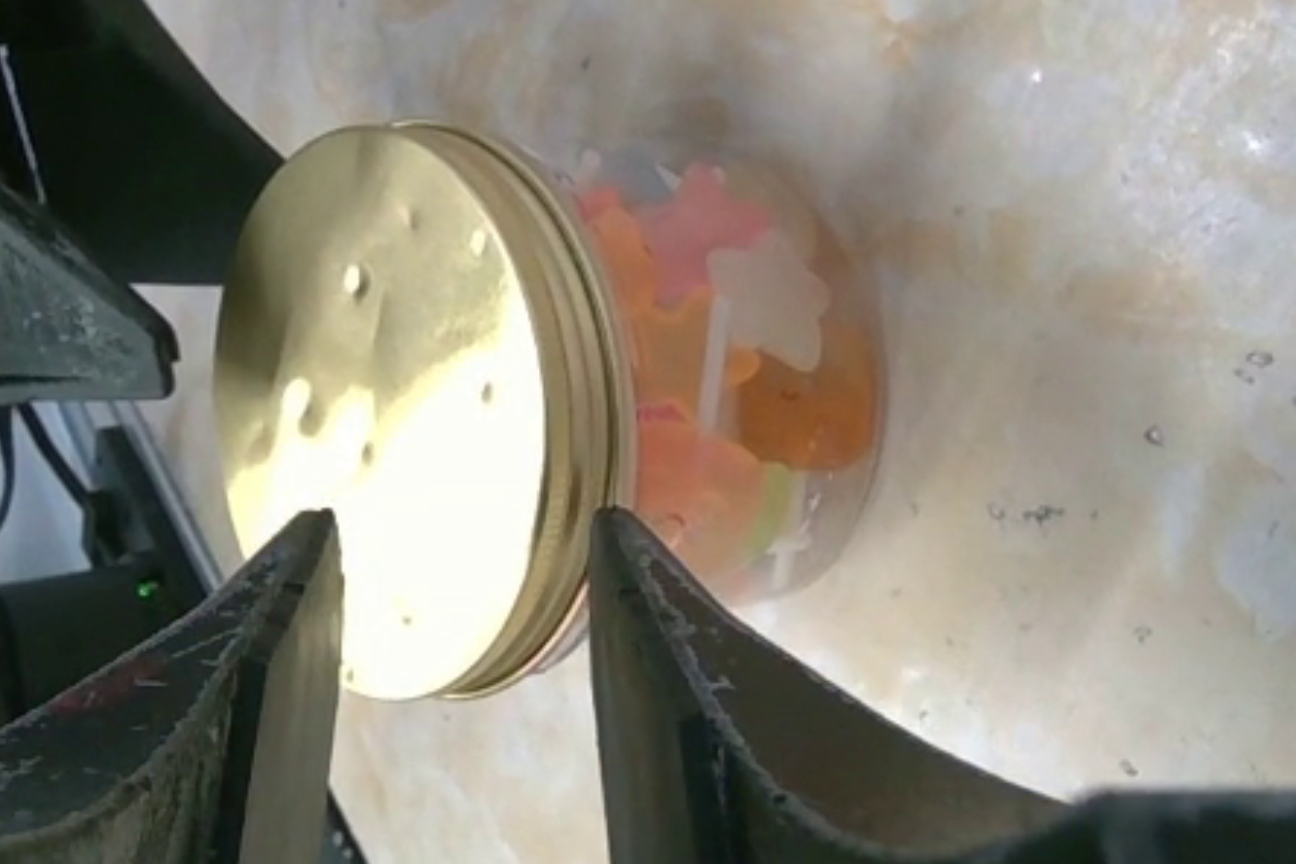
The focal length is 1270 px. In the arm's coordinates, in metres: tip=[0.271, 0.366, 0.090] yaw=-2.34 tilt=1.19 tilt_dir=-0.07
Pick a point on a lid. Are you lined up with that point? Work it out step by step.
Lid: pixel (401, 383)
Spot straight below the gripper: (529, 525)
Gap right in the image ≈ -0.025 m
Gap up in the image ≈ 0.015 m
Image right, in the arm's axes = (cos(yaw), sin(yaw)) = (cos(-2.34), sin(-2.34)) = (-0.696, -0.718)
Image up, in the arm's axes = (-sin(yaw), cos(yaw)) = (0.718, -0.696)
Move = gap right × image right + gap up × image up = -0.025 × (-0.696, -0.718) + 0.015 × (0.718, -0.696) = (0.028, 0.008) m
New position = tip + move = (0.271, 0.366) + (0.028, 0.008) = (0.299, 0.374) m
Distance to move = √(0.028² + 0.008²) = 0.029 m
Lined up (within 0.02 m)? 0.029 ≥ 0.02, so no
